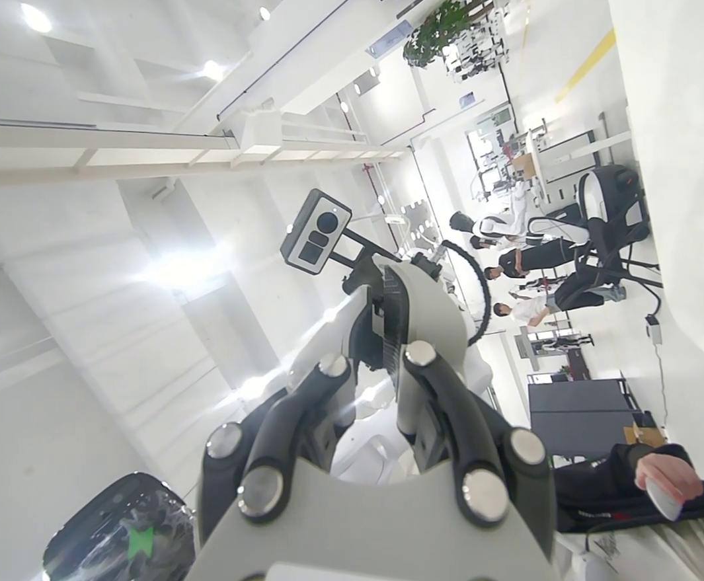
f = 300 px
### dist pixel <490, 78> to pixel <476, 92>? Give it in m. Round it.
roughly 0.3 m

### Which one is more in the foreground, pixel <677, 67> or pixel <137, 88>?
pixel <677, 67>

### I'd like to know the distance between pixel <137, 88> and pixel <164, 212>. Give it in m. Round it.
roughly 1.6 m

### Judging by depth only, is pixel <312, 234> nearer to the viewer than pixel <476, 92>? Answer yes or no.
yes

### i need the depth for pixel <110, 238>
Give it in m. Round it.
roughly 4.2 m

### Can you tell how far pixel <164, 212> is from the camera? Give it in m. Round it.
roughly 4.7 m

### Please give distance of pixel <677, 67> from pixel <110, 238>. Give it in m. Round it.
roughly 5.3 m

